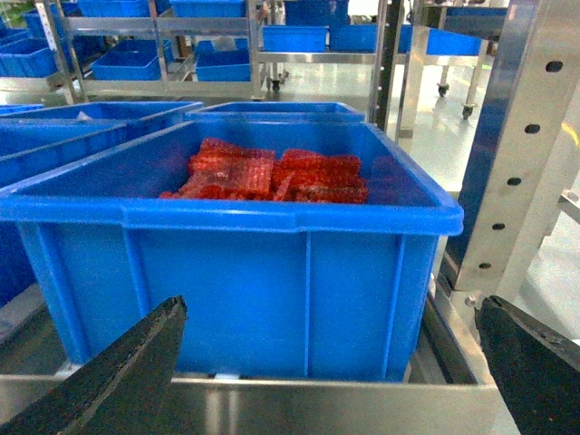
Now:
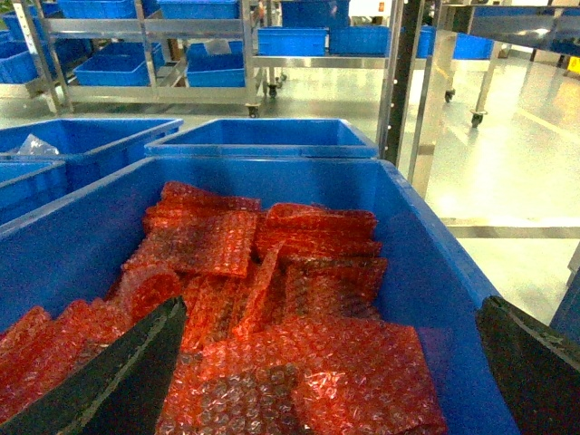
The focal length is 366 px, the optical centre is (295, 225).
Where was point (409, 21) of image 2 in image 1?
[392, 18]
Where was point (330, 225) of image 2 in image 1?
[327, 164]
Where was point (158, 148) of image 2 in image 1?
[195, 114]
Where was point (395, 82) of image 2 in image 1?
[382, 67]
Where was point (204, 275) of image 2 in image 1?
[239, 191]
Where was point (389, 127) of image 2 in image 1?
[377, 106]
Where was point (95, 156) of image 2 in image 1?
[144, 122]
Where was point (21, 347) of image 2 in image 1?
hidden
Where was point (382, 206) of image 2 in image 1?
[366, 153]
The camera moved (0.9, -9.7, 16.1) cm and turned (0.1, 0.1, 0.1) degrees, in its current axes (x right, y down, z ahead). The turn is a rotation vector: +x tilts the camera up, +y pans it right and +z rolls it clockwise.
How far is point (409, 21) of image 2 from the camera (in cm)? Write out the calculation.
In image 1: (392, 18)
Lens distortion: small
Without the rotation = (392, 18) rotated by (-0.1, -0.1, -0.1) degrees = (391, 19)
Parallax in x = 391 - 409 = -18 px
Pixels from centre = 391 - 295 = 96 px
Depth = (focal length * move right - pixels from centre * move ahead) / parallax = (366 * 0.9 - 96 * 16.1) / (-18) = (329.4 - 1545.6) / (-18) = -1216.2 / (-18) = 67.6 cm
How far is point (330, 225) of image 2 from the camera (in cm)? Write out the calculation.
In image 1: (327, 164)
Lens distortion: small
Without the rotation = (327, 164) rotated by (-0.1, -0.1, -0.1) degrees = (326, 165)
Parallax in y = 165 - 225 = -60 px
Pixels from centre = 165 - 225 = -60 px
Depth = (focal length * move down - pixels from centre * move ahead) / parallax = (366 * (-9.7) - (-60) * 16.1) / (-60) = (-3550.2 - (-966)) / (-60) = -2584.2 / (-60) = 43.1 cm
